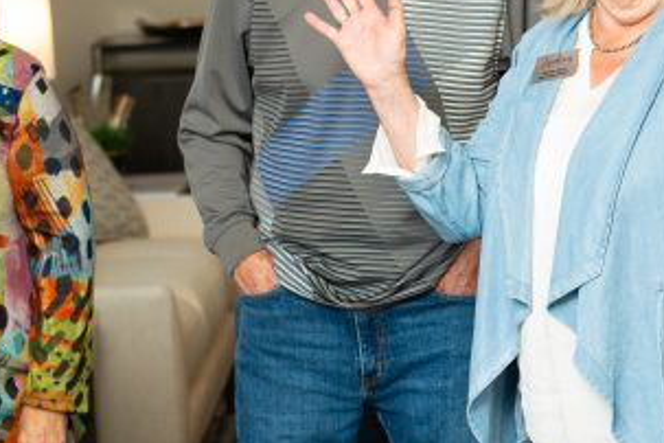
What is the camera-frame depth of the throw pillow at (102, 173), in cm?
577.7
